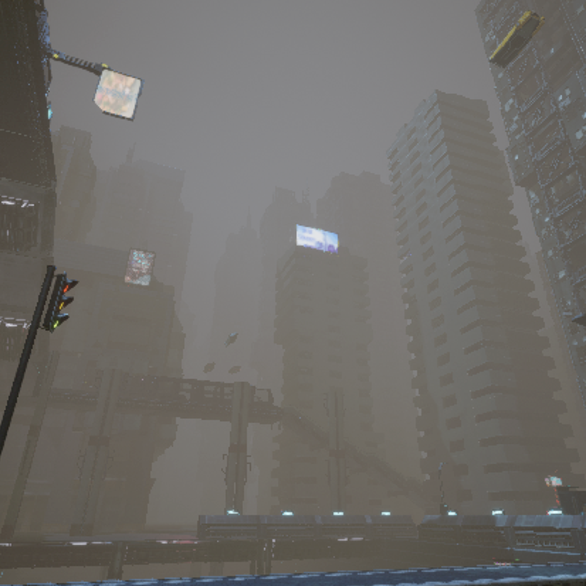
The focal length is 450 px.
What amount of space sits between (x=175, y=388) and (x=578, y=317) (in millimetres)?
47840

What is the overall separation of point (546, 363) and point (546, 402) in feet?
18.4

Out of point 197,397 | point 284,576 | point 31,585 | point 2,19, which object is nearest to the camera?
point 31,585

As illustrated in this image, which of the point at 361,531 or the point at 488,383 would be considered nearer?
the point at 361,531

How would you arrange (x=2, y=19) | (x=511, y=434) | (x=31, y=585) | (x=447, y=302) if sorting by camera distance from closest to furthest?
1. (x=31, y=585)
2. (x=2, y=19)
3. (x=511, y=434)
4. (x=447, y=302)

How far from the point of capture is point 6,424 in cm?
1523

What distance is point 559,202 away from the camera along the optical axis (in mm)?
49569

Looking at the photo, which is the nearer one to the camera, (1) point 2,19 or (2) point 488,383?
(1) point 2,19

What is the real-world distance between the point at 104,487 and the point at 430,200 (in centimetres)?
6591

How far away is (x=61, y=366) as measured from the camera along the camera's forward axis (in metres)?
71.5

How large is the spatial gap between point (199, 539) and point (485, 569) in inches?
1255

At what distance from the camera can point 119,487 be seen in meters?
64.4

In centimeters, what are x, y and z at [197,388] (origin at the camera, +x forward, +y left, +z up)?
(6219, 1273, -1275)

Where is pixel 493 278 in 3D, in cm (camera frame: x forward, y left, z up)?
(6488, -2903, 213)

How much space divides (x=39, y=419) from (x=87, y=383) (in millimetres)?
21697

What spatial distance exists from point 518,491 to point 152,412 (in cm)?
4634

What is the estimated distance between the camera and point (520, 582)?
48.4ft

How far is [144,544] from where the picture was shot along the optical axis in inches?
1658

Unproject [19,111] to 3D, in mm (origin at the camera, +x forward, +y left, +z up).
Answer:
(30792, 18471, 12331)

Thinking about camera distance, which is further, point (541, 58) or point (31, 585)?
point (541, 58)

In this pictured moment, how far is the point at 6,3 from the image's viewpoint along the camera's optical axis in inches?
950

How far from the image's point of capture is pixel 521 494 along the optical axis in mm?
53424

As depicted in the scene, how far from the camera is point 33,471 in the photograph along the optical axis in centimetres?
6481
